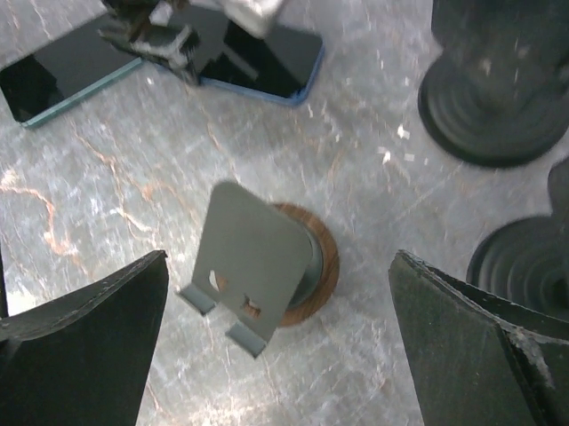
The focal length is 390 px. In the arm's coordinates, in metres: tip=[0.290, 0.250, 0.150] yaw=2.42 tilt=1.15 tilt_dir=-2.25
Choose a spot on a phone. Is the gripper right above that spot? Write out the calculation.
Phone: pixel (71, 68)
Spot straight below the gripper: (290, 274)
Error right in the image: about -0.208 m
Error up in the image: about 0.200 m
Image right, in the arm's axes = (cos(yaw), sin(yaw)) = (cos(2.42), sin(2.42)) = (-0.751, 0.661)
Image up, in the arm's axes = (-sin(yaw), cos(yaw)) = (-0.661, -0.751)
Move = error right * image right + error up * image up = -0.208 * (-0.751, 0.661) + 0.200 * (-0.661, -0.751) = (0.024, -0.288) m
New position = tip + move = (0.290, 0.250) + (0.024, -0.288) = (0.314, -0.038) m
Length of the move = sqrt(0.024^2 + (-0.288)^2) = 0.289 m
Lined up (within 0.02 m)? 0.289 >= 0.02, so no
